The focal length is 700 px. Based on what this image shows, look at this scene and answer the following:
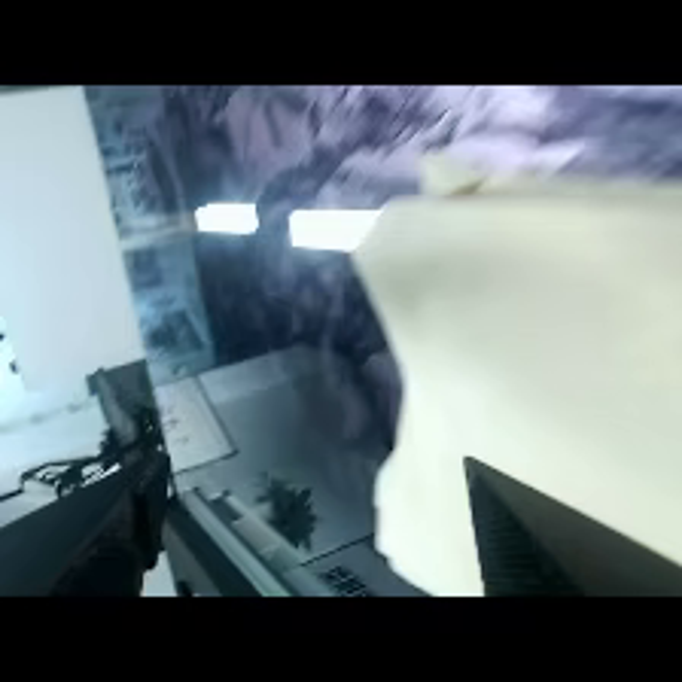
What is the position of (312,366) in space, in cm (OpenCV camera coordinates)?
(0.9, -0.8, 46.6)

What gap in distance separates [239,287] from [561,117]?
0.327m

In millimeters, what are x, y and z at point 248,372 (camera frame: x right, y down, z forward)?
(-41, -5, 580)

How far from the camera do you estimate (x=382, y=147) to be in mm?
328

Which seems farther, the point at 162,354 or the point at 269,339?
the point at 162,354

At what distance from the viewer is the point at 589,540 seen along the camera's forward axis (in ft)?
0.276

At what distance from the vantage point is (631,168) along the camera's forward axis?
0.225 metres

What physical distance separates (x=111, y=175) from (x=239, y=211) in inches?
14.32

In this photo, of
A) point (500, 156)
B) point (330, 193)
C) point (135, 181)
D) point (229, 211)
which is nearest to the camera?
point (500, 156)

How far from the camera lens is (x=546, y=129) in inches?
9.91

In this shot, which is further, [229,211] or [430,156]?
[229,211]

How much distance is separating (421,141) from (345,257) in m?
0.091

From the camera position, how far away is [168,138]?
583mm

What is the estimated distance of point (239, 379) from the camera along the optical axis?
607 millimetres

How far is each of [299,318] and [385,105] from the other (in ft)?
0.558

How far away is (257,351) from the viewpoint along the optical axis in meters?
0.545

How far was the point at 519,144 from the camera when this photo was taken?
0.264m

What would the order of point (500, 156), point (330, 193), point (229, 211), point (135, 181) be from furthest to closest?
point (135, 181)
point (229, 211)
point (330, 193)
point (500, 156)

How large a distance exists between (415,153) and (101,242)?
0.625 meters

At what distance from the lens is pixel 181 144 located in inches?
22.05

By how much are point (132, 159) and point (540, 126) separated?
0.526 metres

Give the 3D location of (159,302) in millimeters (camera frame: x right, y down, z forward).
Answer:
(-151, -83, 765)

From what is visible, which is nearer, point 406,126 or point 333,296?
point 406,126
